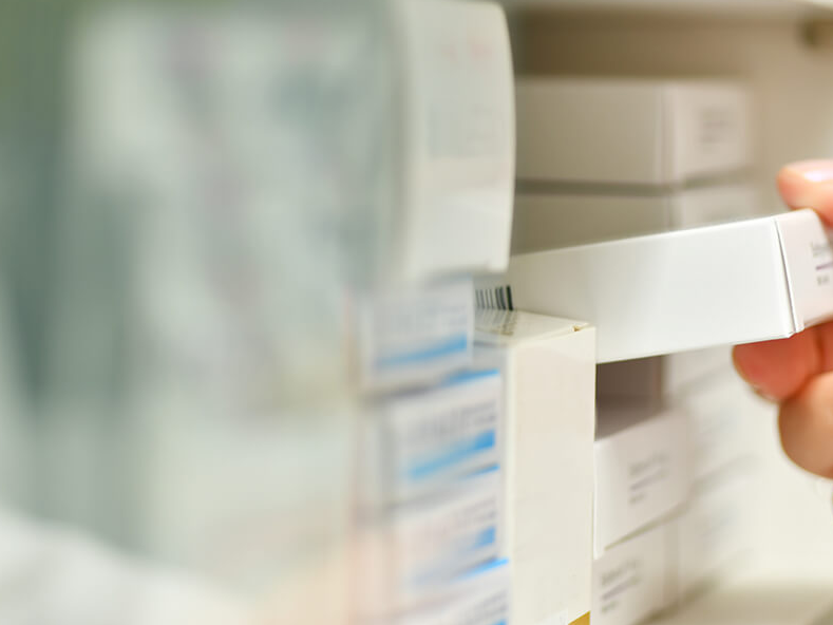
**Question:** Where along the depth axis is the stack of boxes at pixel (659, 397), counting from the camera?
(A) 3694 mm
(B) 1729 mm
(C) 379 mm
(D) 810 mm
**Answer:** (C) 379 mm

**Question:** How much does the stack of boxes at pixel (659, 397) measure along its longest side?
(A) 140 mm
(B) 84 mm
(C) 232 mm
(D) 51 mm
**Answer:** (A) 140 mm

